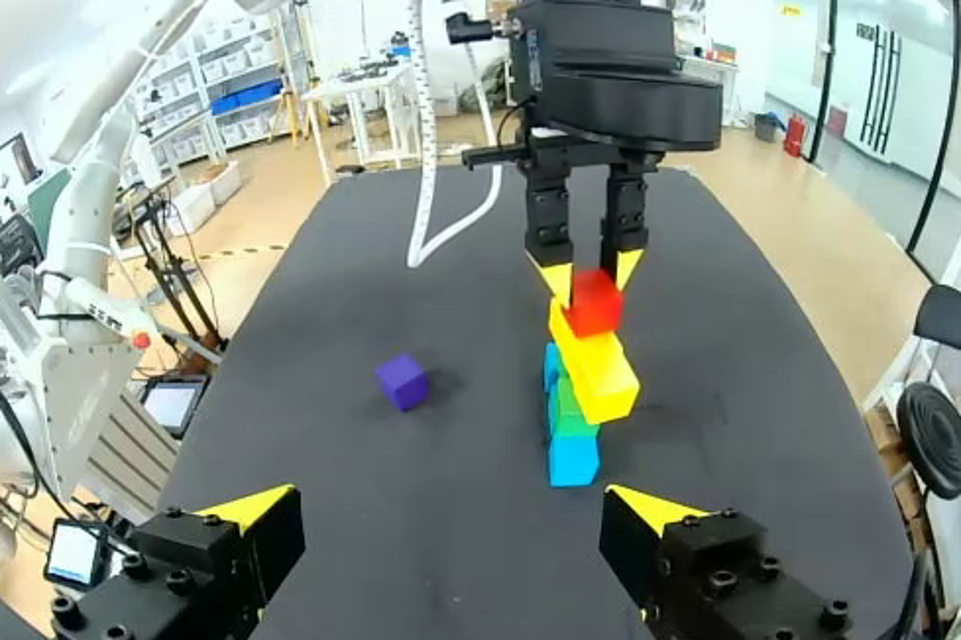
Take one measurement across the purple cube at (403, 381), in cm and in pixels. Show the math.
True size ~ 4.4 cm
Edge pixels: (385, 363), (423, 401)
Size in pixels = sqrt((423 - 385)**2 + (401 - 363)**2) = 54 px
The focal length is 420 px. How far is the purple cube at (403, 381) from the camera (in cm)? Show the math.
Distance = focal length * true size / size in pixels = 420 * 4.4 / 54 = 34.2 cm
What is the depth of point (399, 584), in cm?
24.2
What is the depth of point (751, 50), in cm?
285.5
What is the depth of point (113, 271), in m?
2.26
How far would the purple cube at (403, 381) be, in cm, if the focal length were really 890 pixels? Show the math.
Distance = focal length * true size / size in pixels = 890 * 4.4 / 54 = 72.5 cm
